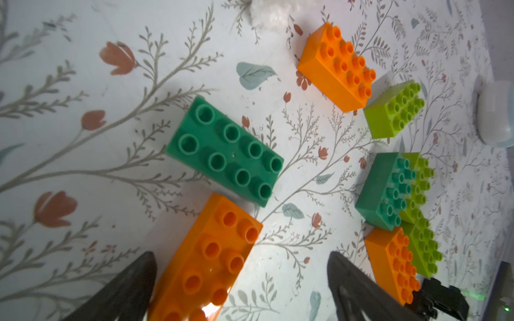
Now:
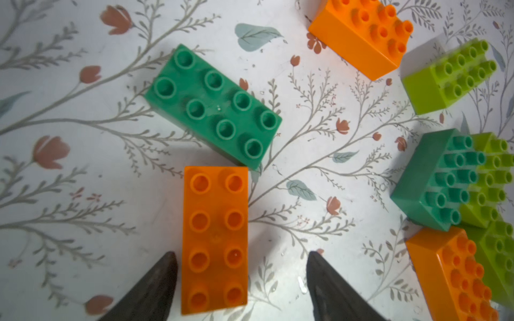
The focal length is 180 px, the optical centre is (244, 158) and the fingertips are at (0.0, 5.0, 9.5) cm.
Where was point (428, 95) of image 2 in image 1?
[382, 126]
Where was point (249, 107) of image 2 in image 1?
[260, 155]
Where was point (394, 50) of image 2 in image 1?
[363, 94]
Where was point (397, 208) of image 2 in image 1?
[359, 214]
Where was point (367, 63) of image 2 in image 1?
[342, 100]
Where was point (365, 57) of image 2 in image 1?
[341, 97]
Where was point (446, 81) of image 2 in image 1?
[394, 116]
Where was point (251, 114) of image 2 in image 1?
[260, 159]
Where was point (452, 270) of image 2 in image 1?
[394, 258]
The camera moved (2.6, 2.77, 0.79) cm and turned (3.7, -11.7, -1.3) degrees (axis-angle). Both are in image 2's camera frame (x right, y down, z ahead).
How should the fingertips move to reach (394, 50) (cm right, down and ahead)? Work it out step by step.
Match in image 1: (363, 94)
Lens distortion: small
With the camera's turn undone = (363, 94) rotated by (-3.7, 11.7, 1.3) degrees = (423, 100)
Disparity in y = 100 - 50 = 50 px
Pixels from centre = 100 - 158 = -58 px
Depth = (focal length × move down - pixels from centre × move ahead) / disparity = (180 × 2.77 - (-58) × 0.79) / 50 = (498.6 - (-45.82)) / 50 = 544.42 / 50 = 10.9 cm
Right of the camera ≈ 9.2 cm
Down from the camera ≈ -6.2 cm
Offset = (right, down, depth) - fingertips = (9.2, -6.2, 10.9) - (0.0, 5.0, 9.5) = (9.2, -11.2, 1.4) cm
Would the fingertips close on that exact spot? no
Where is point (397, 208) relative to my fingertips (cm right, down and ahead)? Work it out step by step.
Match in image 1: (359, 214)
Lens distortion: small
With the camera's turn undone = (359, 214) rotated by (-3.7, 11.7, 1.3) degrees = (422, 242)
Disparity in y = 242 - 208 = 34 px
Pixels from centre = 242 - 158 = 84 px
Depth = (focal length × move down - pixels from centre × move ahead) / disparity = (180 × 2.77 - 84 × 0.79) / 34 = (498.6 - 66.36) / 34 = 432.24 / 34 = 12.7 cm
Right of the camera ≈ 10.9 cm
Down from the camera ≈ 3.3 cm
Offset = (right, down, depth) - fingertips = (10.9, 3.3, 12.7) - (0.0, 5.0, 9.5) = (10.9, -1.7, 3.2) cm
Would the fingertips close on that exact spot? no
